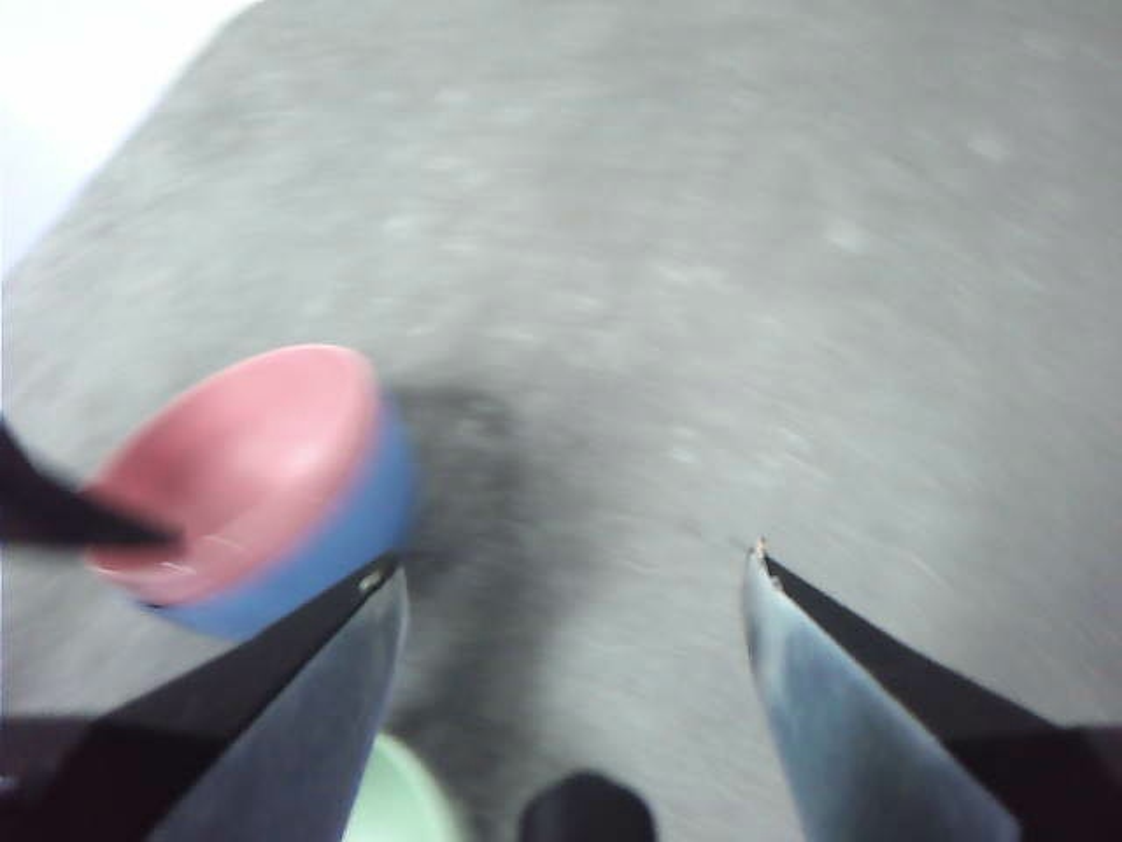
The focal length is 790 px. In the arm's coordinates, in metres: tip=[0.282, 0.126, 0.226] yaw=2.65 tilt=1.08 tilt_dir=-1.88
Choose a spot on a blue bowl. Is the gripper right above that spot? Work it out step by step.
Blue bowl: at (333, 546)
Where the gripper would land: (750, 837)
Offset right in the picture ≈ -0.144 m
Offset up in the picture ≈ 0.097 m
Picture right, in the arm's axes = (cos(yaw), sin(yaw)) = (cos(2.65), sin(2.65)) = (-0.882, 0.472)
Picture up, in the arm's axes = (-sin(yaw), cos(yaw)) = (-0.472, -0.882)
Move = offset right × picture right + offset up × picture up = -0.144 × (-0.882, 0.472) + 0.097 × (-0.472, -0.882) = (0.081, -0.154) m
Goal = tip + move = (0.282, 0.126) + (0.081, -0.154) = (0.363, -0.028) m
Distance to move = √(0.081² + (-0.154)²) = 0.174 m
Lined up (within 0.02 m)? 0.174 ≥ 0.02, so no
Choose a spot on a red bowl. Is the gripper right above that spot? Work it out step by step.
Red bowl: at (235, 456)
Where the gripper would land: (750, 837)
Offset right in the picture ≈ -0.232 m
Offset up in the picture ≈ 0.175 m
Picture right, in the arm's axes = (cos(yaw), sin(yaw)) = (cos(2.65), sin(2.65)) = (-0.882, 0.472)
Picture up, in the arm's axes = (-sin(yaw), cos(yaw)) = (-0.472, -0.882)
Move = offset right × picture right + offset up × picture up = -0.232 × (-0.882, 0.472) + 0.175 × (-0.472, -0.882) = (0.122, -0.264) m
Goal = tip + move = (0.282, 0.126) + (0.122, -0.264) = (0.404, -0.138) m
Distance to move = √(0.122² + (-0.264)²) = 0.291 m
Lined up (within 0.02 m)? 0.291 ≥ 0.02, so no
